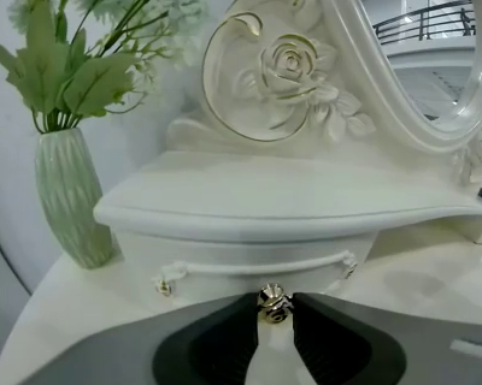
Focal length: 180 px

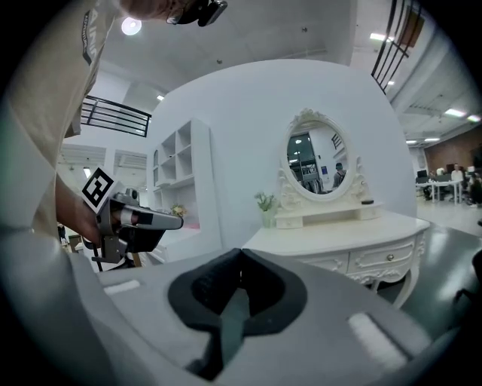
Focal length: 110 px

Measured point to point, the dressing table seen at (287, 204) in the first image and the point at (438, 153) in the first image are 13.4 inches apart.
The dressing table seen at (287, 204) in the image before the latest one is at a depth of 4.0 inches.
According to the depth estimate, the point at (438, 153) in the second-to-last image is 8.1 inches from the camera.
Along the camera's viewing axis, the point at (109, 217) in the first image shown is 3.5 inches out.
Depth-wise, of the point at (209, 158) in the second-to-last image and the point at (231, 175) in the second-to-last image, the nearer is the point at (231, 175) in the second-to-last image.
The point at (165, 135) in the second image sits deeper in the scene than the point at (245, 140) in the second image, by 28.1 inches.
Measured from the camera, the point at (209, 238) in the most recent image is 42.3 inches away.
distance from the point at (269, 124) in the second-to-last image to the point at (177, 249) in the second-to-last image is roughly 6.1 inches
